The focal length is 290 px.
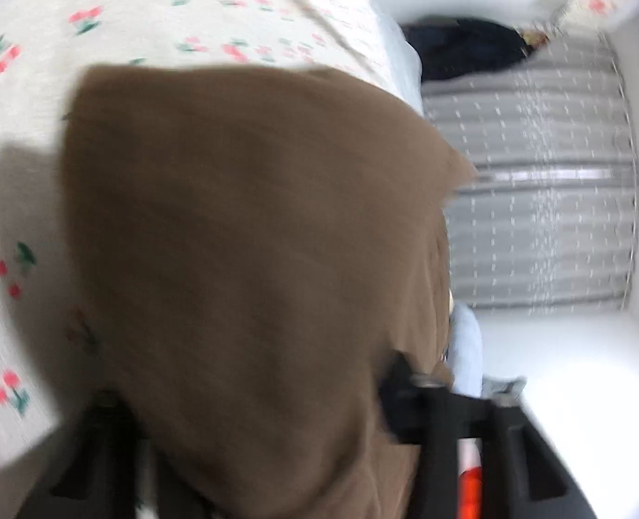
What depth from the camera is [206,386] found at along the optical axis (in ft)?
0.226

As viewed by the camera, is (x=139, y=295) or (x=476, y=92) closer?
(x=139, y=295)

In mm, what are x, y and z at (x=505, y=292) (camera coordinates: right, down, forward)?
(1587, 272, 2047)

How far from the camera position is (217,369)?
0.231 feet

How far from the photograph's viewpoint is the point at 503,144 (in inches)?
69.95

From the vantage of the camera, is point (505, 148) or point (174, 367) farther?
point (505, 148)

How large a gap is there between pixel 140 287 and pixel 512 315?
2730mm

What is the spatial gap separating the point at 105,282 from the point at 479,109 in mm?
2498

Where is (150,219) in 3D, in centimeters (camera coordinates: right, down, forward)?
(-4.7, -1.1, 6.9)

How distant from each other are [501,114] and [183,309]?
8.239ft

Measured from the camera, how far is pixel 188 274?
71 millimetres

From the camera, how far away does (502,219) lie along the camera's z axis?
193.6 cm

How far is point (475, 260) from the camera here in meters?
2.106

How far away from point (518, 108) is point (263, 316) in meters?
2.558

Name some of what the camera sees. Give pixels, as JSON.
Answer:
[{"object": "brown garment", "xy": [250, 251]}, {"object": "sheet", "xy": [18, 103]}]

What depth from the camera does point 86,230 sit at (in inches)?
2.55

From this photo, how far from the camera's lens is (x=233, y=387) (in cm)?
7.2

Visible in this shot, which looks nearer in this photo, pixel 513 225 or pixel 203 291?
pixel 203 291
